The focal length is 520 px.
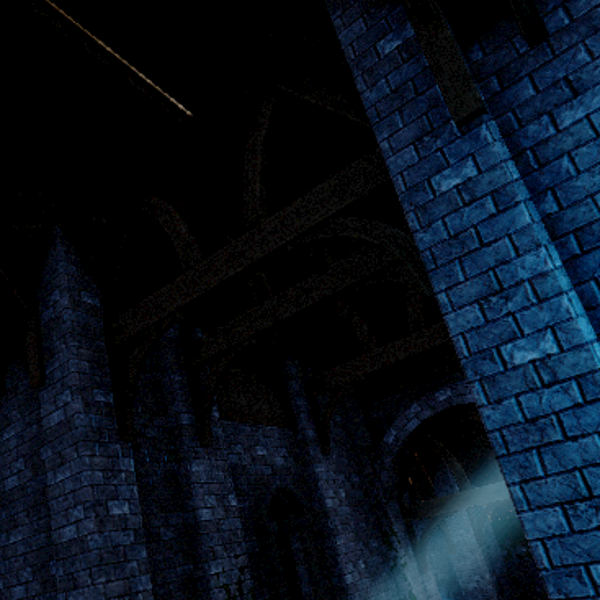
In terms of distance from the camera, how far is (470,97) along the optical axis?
14.6ft

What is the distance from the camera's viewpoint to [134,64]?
6.28 m

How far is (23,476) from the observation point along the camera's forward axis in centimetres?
686

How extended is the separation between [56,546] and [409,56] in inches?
251

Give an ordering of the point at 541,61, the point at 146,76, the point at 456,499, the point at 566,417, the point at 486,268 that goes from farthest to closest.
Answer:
the point at 456,499 > the point at 146,76 > the point at 541,61 > the point at 486,268 > the point at 566,417

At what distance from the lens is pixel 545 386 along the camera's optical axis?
366 cm

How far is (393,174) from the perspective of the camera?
4723mm

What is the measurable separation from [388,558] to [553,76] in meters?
10.9

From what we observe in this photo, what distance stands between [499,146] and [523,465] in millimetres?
2346

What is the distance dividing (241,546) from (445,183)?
592 centimetres

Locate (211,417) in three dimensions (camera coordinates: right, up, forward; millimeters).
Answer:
(-1479, -1982, 8352)

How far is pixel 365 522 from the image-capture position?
11942 millimetres

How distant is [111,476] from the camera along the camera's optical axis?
6092 mm

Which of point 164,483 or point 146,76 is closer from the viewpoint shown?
point 146,76

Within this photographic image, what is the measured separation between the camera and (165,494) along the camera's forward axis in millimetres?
7086

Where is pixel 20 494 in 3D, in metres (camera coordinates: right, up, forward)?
(-4.05, -2.81, 6.80)

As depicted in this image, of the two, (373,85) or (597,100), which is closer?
(597,100)

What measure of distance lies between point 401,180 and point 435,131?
17.2 inches

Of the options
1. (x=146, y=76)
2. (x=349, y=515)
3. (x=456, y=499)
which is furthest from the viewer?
(x=456, y=499)

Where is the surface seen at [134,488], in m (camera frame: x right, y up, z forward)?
(-2.15, -2.46, 6.31)

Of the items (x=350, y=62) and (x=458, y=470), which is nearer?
(x=350, y=62)

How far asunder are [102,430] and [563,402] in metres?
5.14

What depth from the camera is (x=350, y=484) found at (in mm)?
12151
